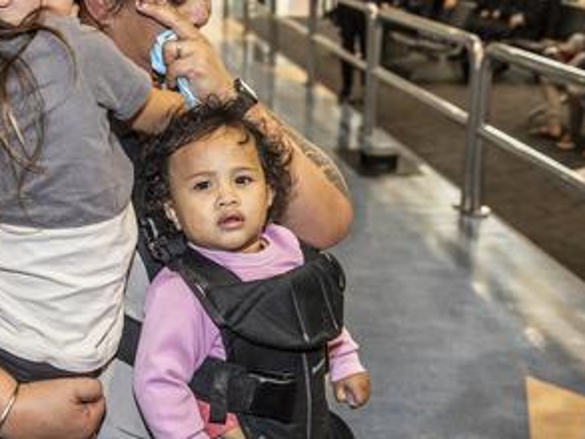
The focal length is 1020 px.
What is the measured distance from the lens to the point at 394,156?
6.55m

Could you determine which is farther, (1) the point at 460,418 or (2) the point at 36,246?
(1) the point at 460,418

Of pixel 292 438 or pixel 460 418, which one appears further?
pixel 460 418

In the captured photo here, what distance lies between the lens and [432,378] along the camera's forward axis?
3649 millimetres

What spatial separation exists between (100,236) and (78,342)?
0.46 ft

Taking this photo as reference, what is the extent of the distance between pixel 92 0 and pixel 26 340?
0.54 meters

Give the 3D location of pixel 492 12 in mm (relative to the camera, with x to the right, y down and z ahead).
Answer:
(2447, -2555, 12808)

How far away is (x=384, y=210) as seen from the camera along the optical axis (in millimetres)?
5696

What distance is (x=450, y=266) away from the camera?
482 cm

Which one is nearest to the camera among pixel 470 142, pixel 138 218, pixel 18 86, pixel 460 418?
pixel 18 86

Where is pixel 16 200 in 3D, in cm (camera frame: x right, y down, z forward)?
(-33, -2, 119)

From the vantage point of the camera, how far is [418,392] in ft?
11.6

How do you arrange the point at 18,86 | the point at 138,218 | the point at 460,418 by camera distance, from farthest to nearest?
the point at 460,418, the point at 138,218, the point at 18,86

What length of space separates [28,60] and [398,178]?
536 cm

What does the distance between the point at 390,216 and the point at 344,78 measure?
3542 millimetres

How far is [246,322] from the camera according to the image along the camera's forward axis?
1.30m

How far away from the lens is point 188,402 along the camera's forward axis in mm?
1280

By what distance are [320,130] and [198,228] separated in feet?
21.3

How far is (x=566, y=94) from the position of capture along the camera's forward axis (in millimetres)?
8648

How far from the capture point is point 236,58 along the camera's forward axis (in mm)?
12121

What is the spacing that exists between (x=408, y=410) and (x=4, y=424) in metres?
2.35

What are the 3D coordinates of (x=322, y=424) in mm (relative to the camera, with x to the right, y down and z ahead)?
(40, 284, 1429)

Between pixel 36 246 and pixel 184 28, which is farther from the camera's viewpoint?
pixel 184 28
